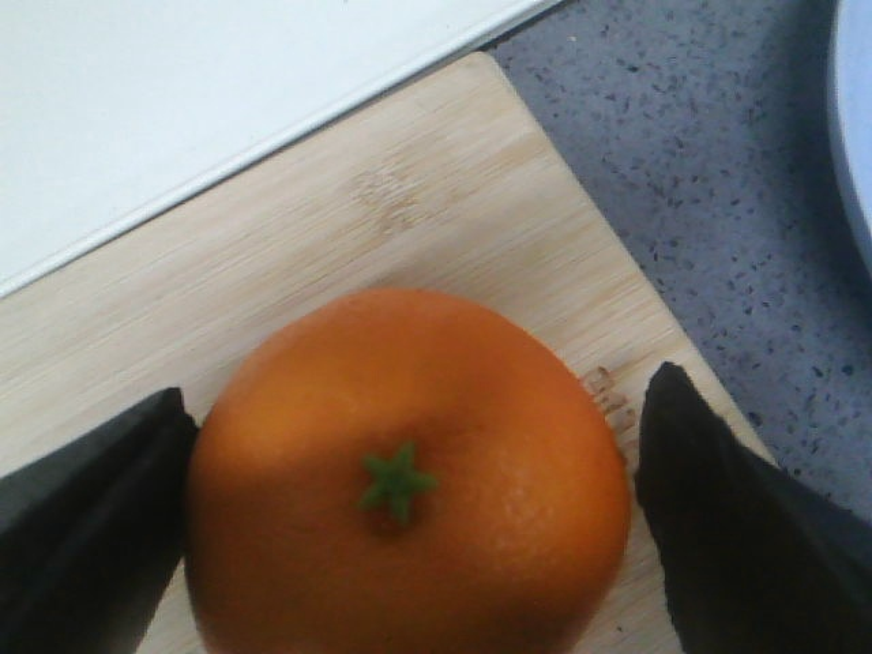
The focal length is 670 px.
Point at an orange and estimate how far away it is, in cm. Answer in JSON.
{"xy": [406, 484], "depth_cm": 9.1}
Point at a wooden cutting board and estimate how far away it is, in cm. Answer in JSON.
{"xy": [438, 187], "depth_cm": 16.7}
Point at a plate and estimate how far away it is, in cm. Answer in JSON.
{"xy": [852, 34], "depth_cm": 16.0}
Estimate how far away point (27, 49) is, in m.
0.191
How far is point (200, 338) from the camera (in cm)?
15.7
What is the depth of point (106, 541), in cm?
7.8
